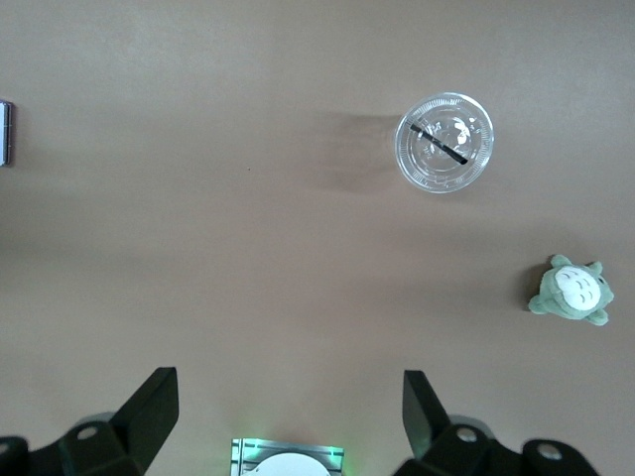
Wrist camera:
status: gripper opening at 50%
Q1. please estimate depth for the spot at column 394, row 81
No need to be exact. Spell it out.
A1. nineteen inches

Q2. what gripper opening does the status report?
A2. 50%

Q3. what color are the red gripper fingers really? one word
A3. black

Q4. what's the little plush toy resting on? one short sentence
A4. The plush toy is on the beige tabletop.

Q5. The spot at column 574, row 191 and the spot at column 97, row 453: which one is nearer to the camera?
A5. the spot at column 97, row 453

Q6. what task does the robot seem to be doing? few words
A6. tabletop pick and place, likely

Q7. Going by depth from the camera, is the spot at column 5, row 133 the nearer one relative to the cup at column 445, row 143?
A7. nope

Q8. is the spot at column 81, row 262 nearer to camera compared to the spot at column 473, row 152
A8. nope

